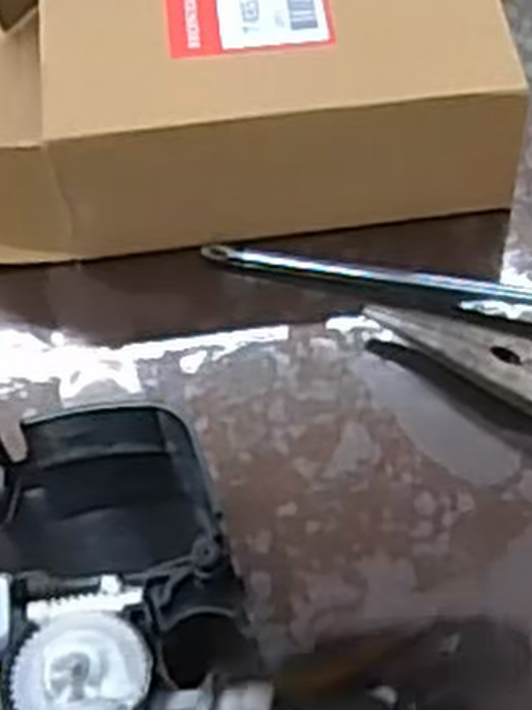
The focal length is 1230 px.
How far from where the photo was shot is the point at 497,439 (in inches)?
14.31

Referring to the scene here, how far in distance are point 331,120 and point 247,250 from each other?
5.5 centimetres

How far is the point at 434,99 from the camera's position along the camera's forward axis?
1.178 feet

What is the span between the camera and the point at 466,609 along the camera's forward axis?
0.33 metres

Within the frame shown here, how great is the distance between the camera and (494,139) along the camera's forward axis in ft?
1.22

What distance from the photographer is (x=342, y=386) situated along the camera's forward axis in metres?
0.37

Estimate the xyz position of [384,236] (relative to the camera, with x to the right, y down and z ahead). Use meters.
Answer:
(0.039, -0.039, 0.404)

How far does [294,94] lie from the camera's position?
0.36m

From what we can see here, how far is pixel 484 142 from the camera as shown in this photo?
37.1 cm

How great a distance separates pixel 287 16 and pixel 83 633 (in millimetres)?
196

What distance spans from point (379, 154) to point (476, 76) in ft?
0.12

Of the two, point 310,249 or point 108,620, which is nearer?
point 108,620

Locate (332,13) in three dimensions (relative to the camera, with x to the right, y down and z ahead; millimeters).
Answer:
(21, -108, 386)

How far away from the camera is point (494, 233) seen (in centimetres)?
40.2

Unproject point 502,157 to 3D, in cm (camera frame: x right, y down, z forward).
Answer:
(7.4, -6.2, 37.7)

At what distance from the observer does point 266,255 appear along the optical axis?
0.40 m

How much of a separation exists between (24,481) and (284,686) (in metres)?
0.14

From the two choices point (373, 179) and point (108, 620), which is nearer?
point (108, 620)

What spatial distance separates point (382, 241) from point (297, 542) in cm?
11.0

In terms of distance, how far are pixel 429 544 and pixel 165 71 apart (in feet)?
0.53
